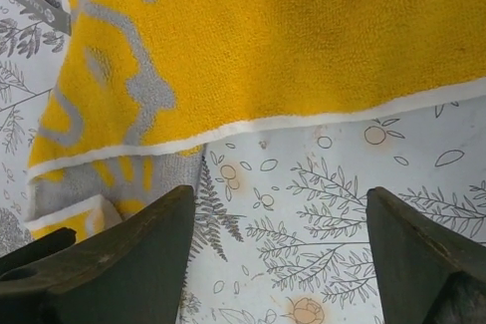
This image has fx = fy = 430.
Input: Work out how far the gripper fingertips are from the yellow towel at <288, 12>.
Output: 7.0 centimetres
